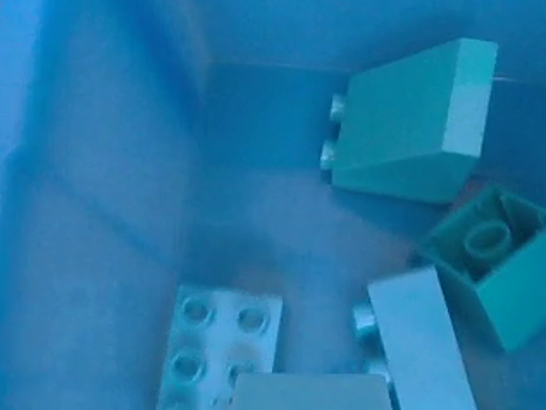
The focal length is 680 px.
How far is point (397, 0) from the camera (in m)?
0.18
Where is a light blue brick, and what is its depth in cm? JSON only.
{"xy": [223, 336], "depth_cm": 19.8}
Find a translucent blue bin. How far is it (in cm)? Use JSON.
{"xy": [185, 9], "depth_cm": 18.9}
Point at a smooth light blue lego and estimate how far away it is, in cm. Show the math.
Position in the image: (410, 114)
Edge pixels: (394, 195), (417, 54)
Apparent size = √((417 − 394)² + (195 − 54)²) = 143 px
Real size ≈ 4.2 cm
Distance from the camera = focal length × real size / apparent size = 680 × 4.2 / 143 = 20.0 cm
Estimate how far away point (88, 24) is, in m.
0.14
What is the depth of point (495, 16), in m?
0.18
